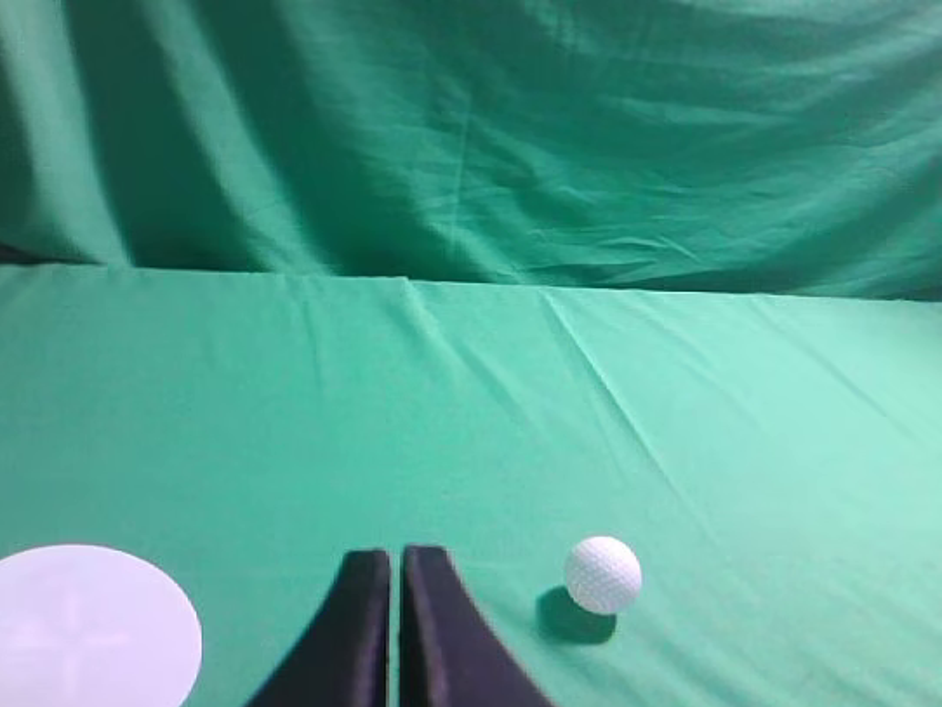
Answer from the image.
Work out how far the ball at (603, 568) is from the camera's viewpoint. Round it.
=> 17 inches
Estimate the distance between the camera and the round white plate. Round it.
=> 15 inches
